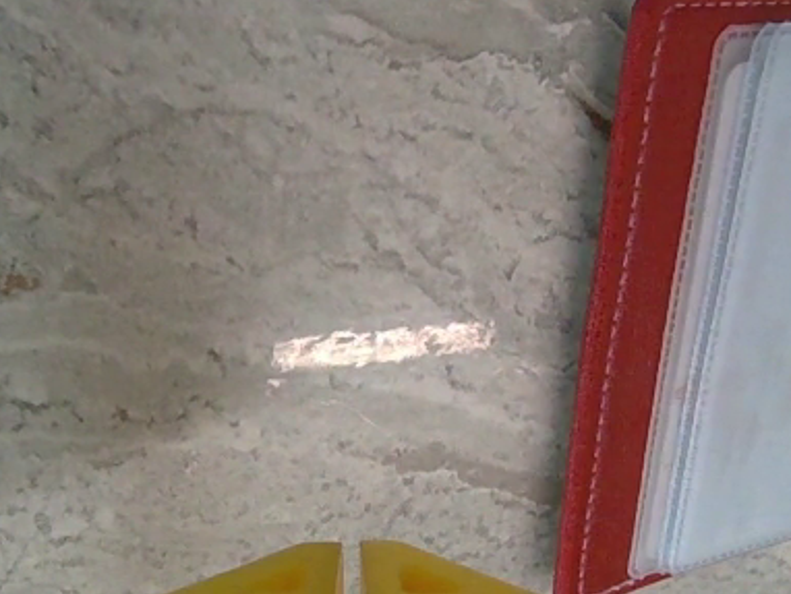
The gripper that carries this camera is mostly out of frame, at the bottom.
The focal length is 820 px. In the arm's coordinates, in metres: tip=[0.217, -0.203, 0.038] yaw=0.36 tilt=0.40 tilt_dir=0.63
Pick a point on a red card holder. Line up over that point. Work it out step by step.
Red card holder: pixel (682, 15)
Spot straight below the gripper: (279, 464)
Error right in the image ~ 0.054 m
Error up in the image ~ 0.061 m
Image right, in the arm's axes = (cos(yaw), sin(yaw)) = (cos(0.36), sin(0.36)) = (0.936, 0.352)
Image up, in the arm's axes = (-sin(yaw), cos(yaw)) = (-0.352, 0.936)
Move = error right * image right + error up * image up = 0.054 * (0.936, 0.352) + 0.061 * (-0.352, 0.936) = (0.029, 0.076) m
New position = tip + move = (0.217, -0.203) + (0.029, 0.076) = (0.246, -0.127) m
Length of the move = sqrt(0.029**2 + 0.076**2) = 0.081 m
Already lined up (within 0.02 m)? 0.081 >= 0.02, so no
